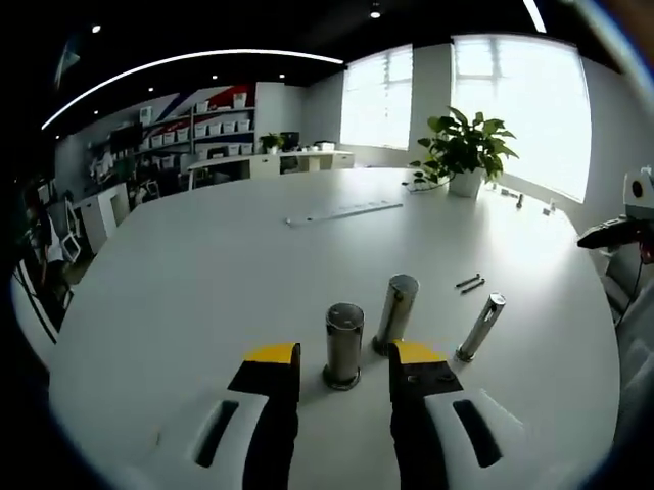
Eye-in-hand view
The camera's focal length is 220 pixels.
Camera distance of the potted plant located at x=466, y=154? Measure in meters.
Answer:
That's 0.629m.
Depth order question: does the white power strip located at x=343, y=212 come after the surface at x=337, y=392 going away from the camera?
Answer:
Yes.
What's the extra depth of the surface at x=207, y=155 beyond the surface at x=467, y=176? Measure in meters.
Answer:
It's 3.219m deeper.
